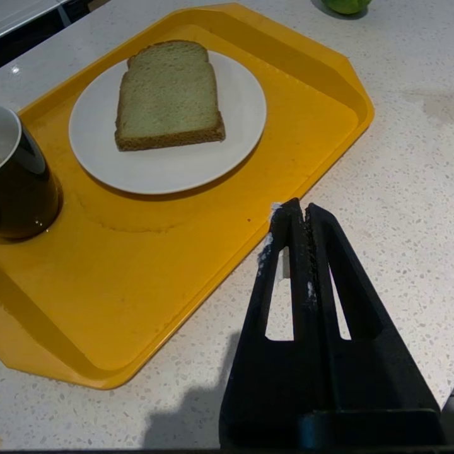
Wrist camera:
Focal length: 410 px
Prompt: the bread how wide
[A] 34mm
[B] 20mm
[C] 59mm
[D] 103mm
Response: [D] 103mm

